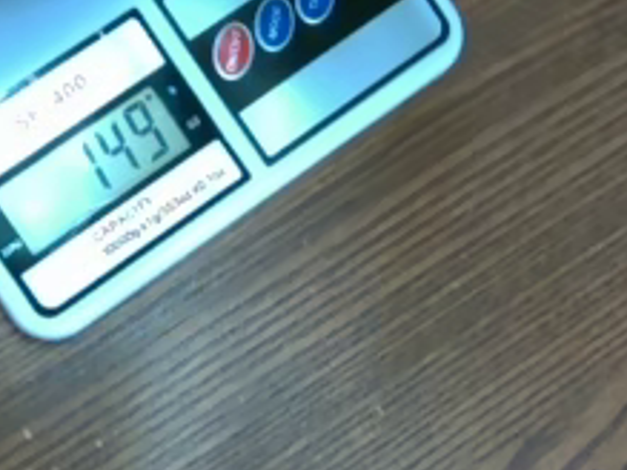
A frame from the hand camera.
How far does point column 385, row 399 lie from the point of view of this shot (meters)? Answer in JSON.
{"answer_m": 0.273}
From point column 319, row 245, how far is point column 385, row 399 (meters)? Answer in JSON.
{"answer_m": 0.047}
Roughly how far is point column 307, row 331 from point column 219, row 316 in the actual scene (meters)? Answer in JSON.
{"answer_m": 0.026}
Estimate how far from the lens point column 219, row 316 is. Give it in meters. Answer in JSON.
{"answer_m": 0.262}
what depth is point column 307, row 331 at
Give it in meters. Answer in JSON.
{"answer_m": 0.269}
